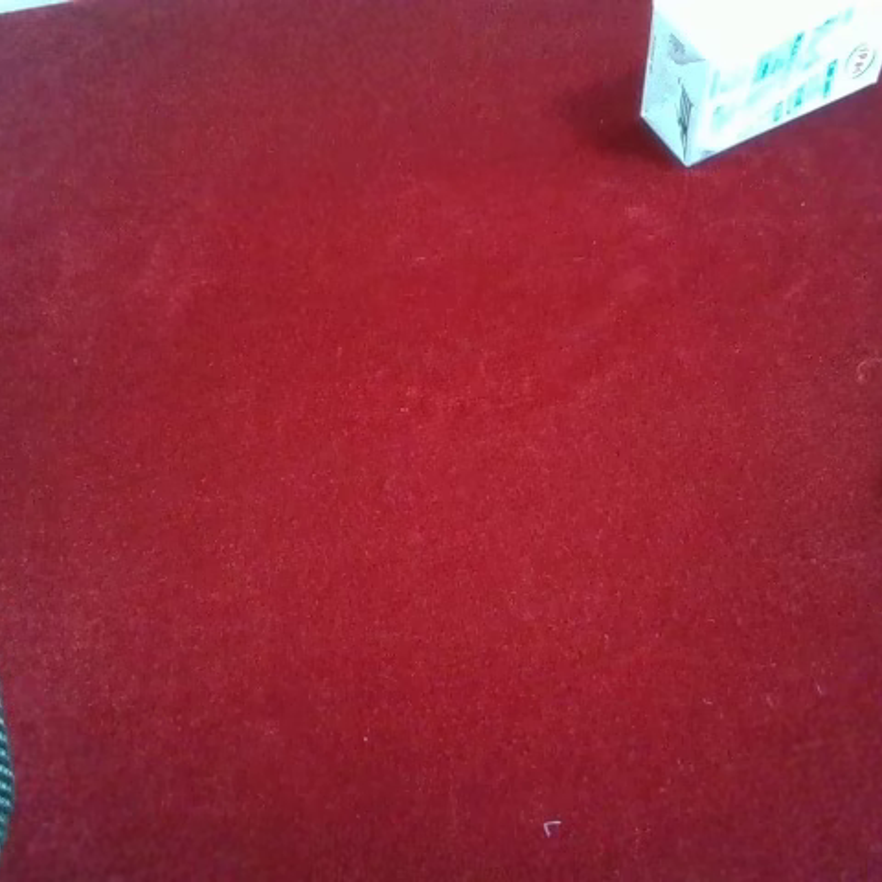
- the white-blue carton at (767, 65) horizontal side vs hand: right
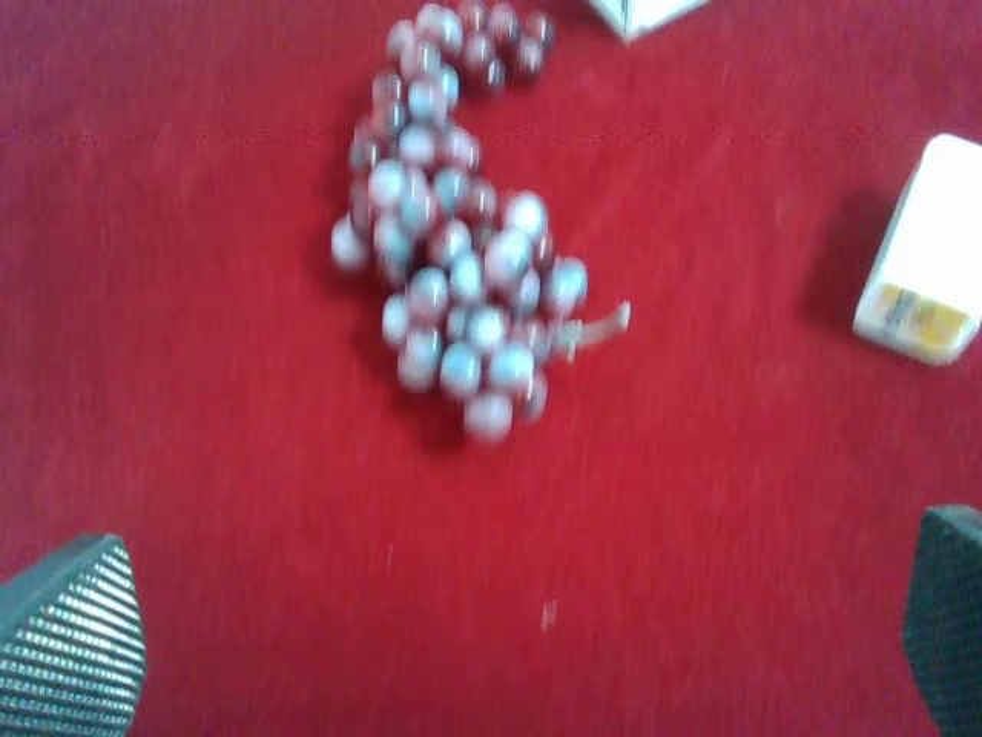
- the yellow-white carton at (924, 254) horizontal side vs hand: right
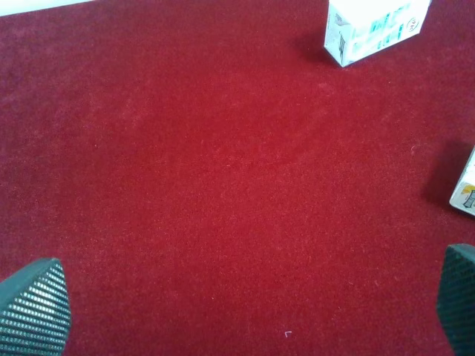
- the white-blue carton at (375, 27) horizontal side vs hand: right
